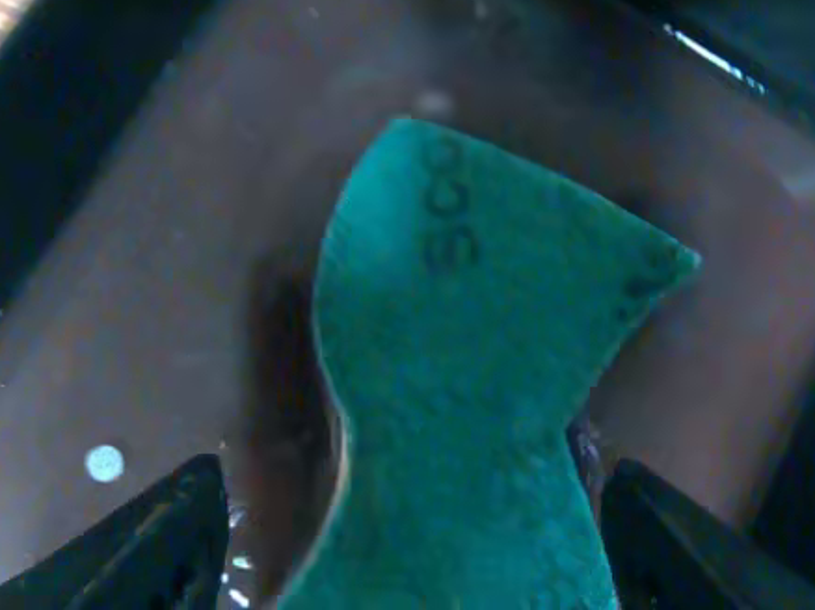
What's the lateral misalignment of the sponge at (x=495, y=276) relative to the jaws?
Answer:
Right: 1.6 centimeters.
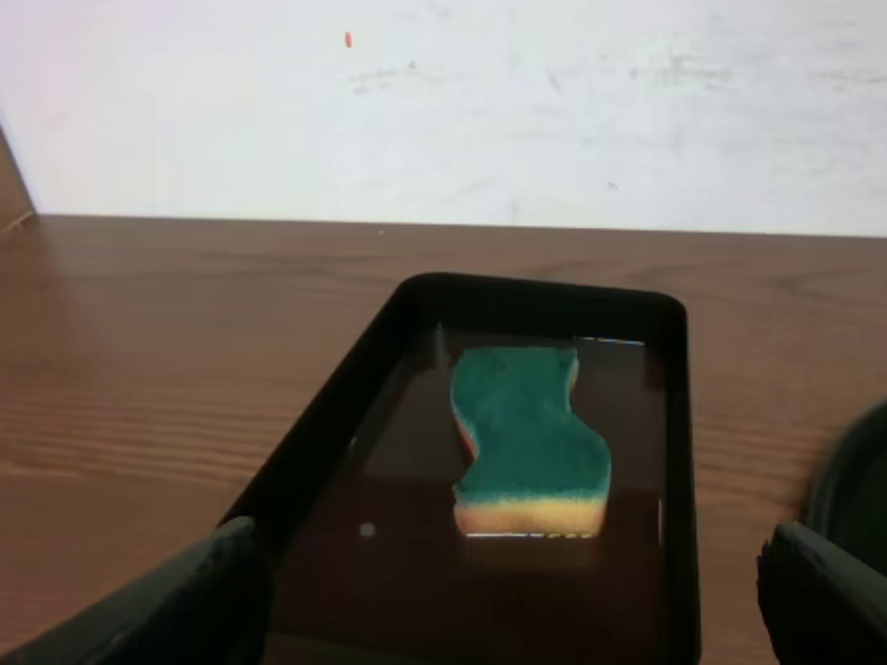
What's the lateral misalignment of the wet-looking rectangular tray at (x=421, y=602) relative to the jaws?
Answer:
Left: 4.0 centimeters.
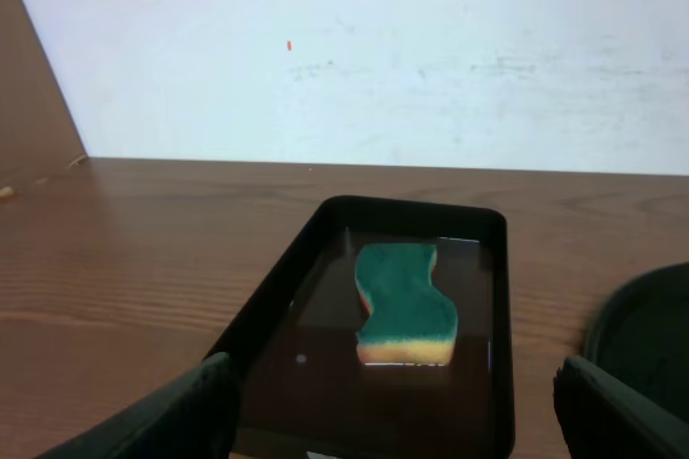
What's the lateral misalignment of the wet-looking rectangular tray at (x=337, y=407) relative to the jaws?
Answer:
Left: 4.0 centimeters.
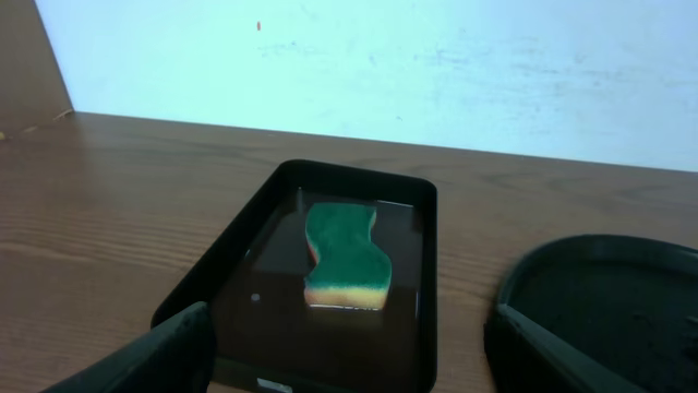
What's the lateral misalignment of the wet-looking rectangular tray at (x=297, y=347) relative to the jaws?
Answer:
Left: 4.0 centimeters.
